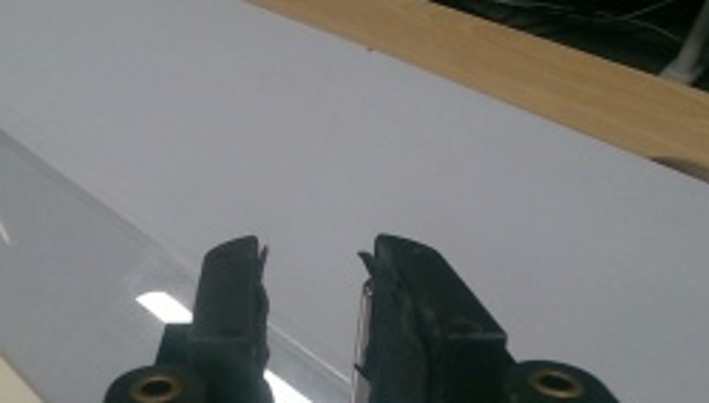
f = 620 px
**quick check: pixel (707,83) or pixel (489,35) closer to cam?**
pixel (489,35)

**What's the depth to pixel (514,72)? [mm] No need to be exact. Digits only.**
354

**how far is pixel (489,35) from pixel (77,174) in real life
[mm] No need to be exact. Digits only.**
250

